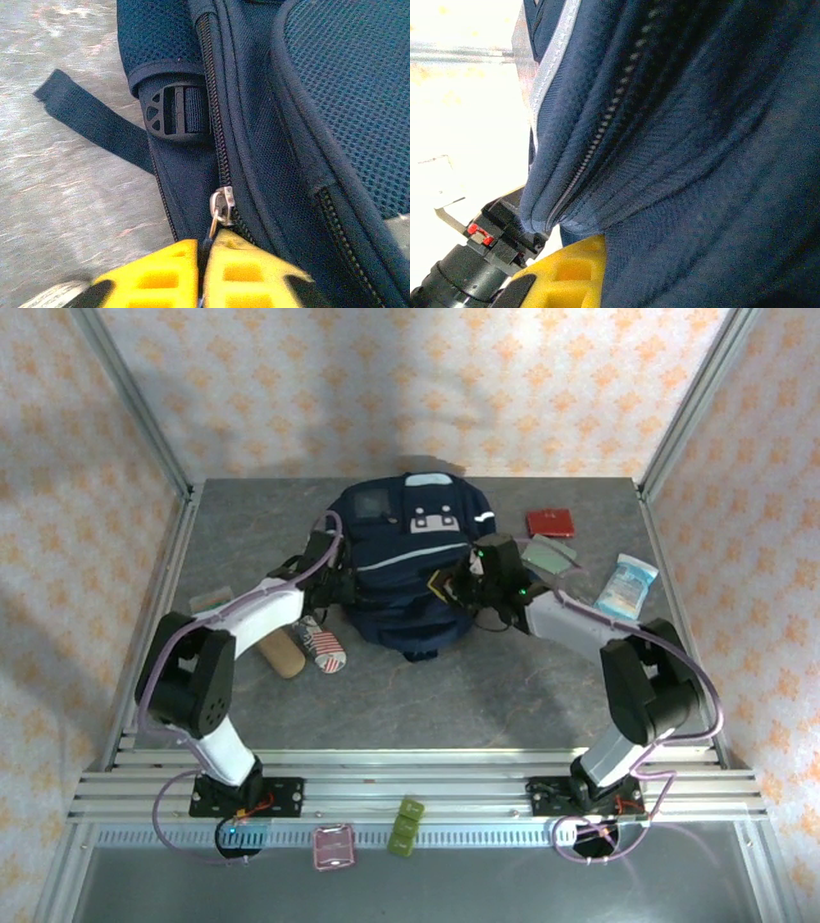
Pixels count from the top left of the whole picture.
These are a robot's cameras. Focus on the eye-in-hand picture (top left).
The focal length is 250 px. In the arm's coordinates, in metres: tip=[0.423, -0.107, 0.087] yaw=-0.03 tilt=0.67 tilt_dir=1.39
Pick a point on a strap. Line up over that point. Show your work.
Strap: pixel (96, 122)
Going straight down, the gripper lands at: (193, 231)
Error right in the image ≈ -0.066 m
Error up in the image ≈ 0.073 m
Image right, in the arm's axes = (cos(yaw), sin(yaw)) = (cos(-0.03), sin(-0.03)) = (1.000, -0.030)
Image up, in the arm's axes = (-sin(yaw), cos(yaw)) = (0.030, 1.000)
Move = error right · image right + error up · image up = -0.066 · (1.000, -0.030) + 0.073 · (0.030, 1.000) = (-0.064, 0.075) m
Goal = tip + move = (0.423, -0.107) + (-0.064, 0.075) = (0.359, -0.032) m
Length of the move = √((-0.064)² + 0.075²) = 0.099 m
Lined up already (within 0.02 m)? 0.099 ≥ 0.02, so no
